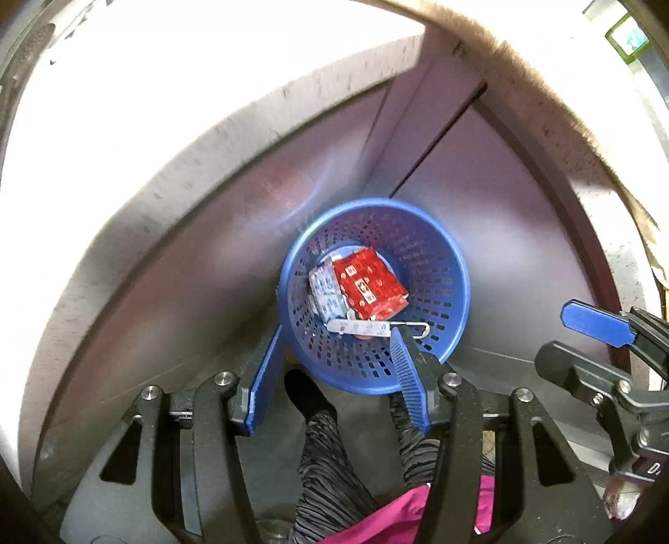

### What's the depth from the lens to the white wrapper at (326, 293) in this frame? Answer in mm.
494 millimetres, roughly.

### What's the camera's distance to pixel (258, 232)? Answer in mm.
The camera is 216 millimetres from pixel (258, 232).

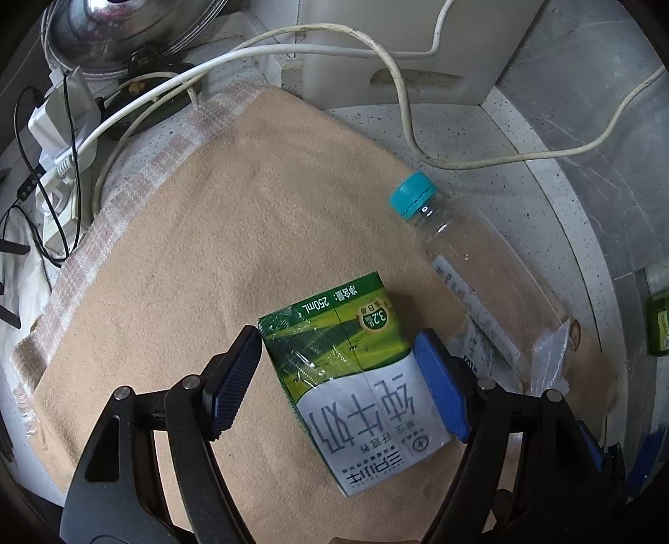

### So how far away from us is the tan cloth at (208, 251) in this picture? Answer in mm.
156 millimetres or so.

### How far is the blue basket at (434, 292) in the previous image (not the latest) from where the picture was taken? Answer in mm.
About 393 millimetres.

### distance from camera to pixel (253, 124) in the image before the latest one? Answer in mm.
Roughly 74 millimetres from the viewpoint.

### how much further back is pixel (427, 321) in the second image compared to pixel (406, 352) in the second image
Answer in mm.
Pixel (427, 321) in the second image is 52 millimetres farther back.

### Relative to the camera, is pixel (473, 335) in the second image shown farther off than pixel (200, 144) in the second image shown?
no

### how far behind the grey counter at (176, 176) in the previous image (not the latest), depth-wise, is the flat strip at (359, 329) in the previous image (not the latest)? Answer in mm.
My estimate is 379 millimetres.

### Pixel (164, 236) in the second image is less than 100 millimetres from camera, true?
no

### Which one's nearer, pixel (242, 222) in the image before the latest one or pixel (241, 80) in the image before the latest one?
Pixel (241, 80) in the image before the latest one, it seems.

